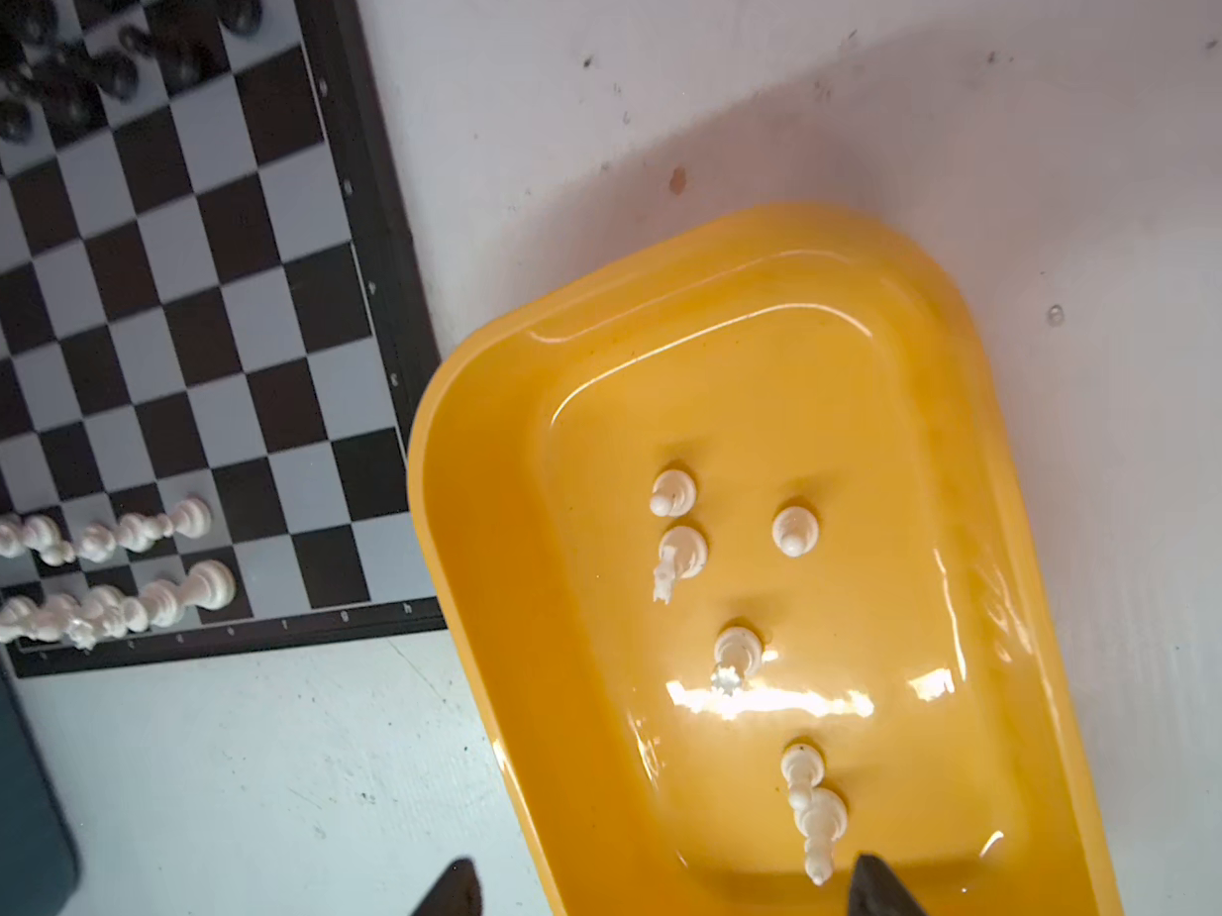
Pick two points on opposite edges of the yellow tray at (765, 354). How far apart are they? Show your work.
Physical size: about 16.0 cm
Opposite edges: (495, 748), (1046, 610)
Size in the image = sqrt((1046 - 495)^2 + (748 - 610)^2) = 568 px
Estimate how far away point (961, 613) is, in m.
0.224
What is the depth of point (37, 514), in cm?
31.6
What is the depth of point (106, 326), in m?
0.282
